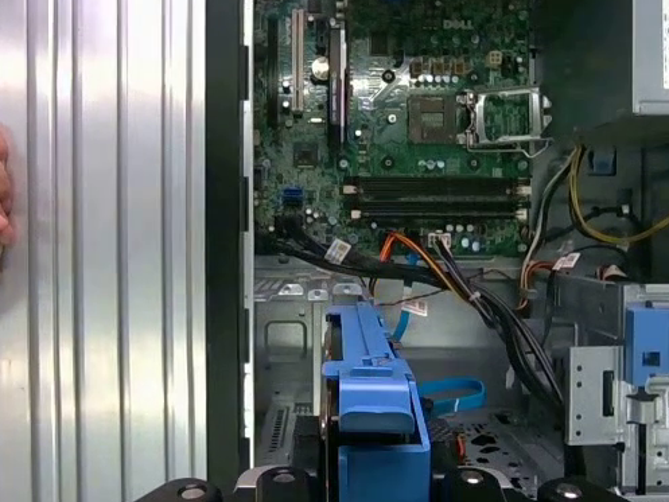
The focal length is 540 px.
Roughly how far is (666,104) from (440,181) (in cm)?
17.9

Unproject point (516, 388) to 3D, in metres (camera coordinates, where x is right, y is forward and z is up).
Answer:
(0.166, 0.488, -0.125)

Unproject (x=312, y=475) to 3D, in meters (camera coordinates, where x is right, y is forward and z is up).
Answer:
(-0.005, 0.116, -0.049)

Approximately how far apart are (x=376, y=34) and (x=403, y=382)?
39.5 cm

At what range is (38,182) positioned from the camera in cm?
47.3

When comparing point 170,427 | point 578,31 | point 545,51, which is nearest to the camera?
point 578,31

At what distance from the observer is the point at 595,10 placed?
36.7 centimetres

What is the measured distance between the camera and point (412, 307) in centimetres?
42.2

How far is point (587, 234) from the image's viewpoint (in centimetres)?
43.9

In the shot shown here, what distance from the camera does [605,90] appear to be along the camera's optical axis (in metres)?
0.356

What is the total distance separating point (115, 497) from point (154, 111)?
1.152 feet

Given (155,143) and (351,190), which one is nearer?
(351,190)

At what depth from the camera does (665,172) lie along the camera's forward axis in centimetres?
44.7

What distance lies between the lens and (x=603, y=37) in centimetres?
35.6

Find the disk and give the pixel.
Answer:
(372, 399)

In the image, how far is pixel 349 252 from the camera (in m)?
0.394

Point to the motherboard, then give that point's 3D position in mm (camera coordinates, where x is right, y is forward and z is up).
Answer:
(424, 128), at (78, 461, 106)

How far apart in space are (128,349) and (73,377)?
55 millimetres

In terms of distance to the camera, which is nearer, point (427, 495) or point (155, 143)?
point (427, 495)
